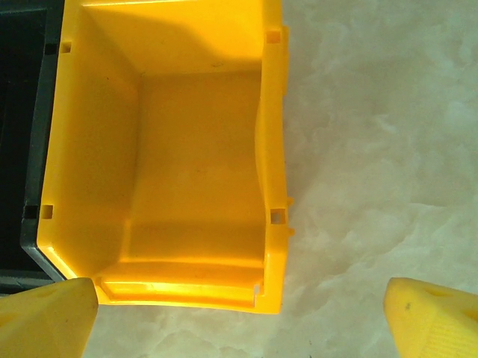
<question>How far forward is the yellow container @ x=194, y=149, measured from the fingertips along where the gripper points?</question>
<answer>about 140 mm</answer>
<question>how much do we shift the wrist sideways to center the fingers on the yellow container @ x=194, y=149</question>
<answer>33 mm left</answer>
